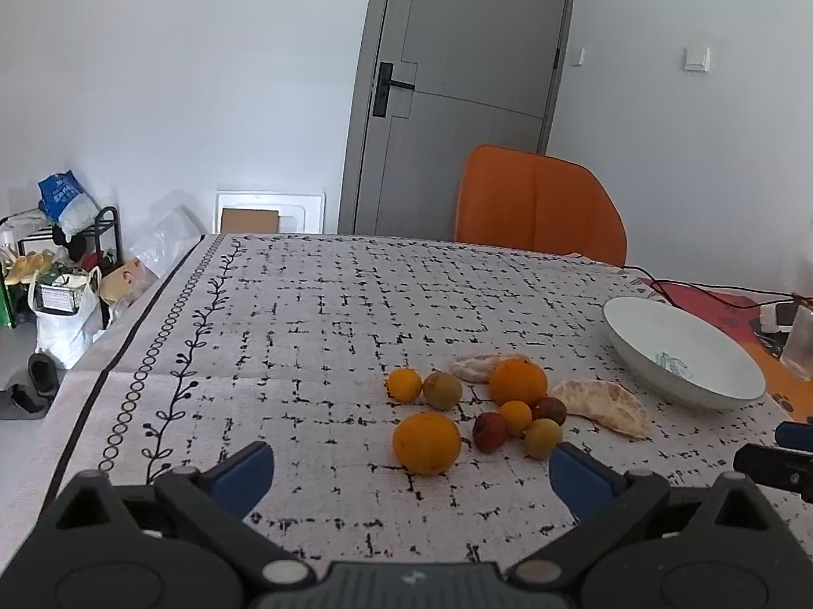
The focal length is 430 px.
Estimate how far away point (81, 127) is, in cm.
124.2
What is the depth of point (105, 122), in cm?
127.6
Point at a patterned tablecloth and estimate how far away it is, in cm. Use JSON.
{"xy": [313, 327], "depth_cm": 36.1}
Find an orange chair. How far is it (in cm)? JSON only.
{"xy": [539, 206], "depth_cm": 94.4}
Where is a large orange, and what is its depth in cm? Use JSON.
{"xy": [426, 442], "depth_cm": 23.6}
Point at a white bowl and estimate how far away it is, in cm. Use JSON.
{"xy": [682, 351], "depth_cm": 43.5}
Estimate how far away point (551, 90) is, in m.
1.614
